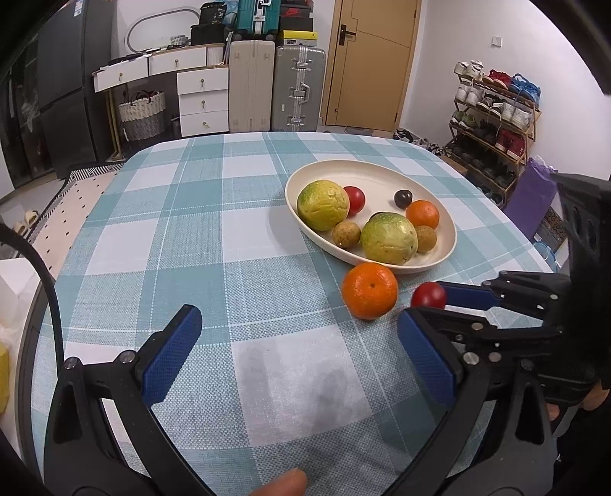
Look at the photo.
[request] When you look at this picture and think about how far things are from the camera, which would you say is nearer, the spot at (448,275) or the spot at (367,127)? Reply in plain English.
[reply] Looking at the spot at (448,275) and the spot at (367,127), the camera sits closer to the spot at (448,275).
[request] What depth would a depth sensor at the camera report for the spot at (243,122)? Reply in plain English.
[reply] The camera is separated from the spot at (243,122) by 1.7 meters.
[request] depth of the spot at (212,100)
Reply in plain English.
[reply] In this image, the depth of the spot at (212,100) is roughly 1.5 meters.
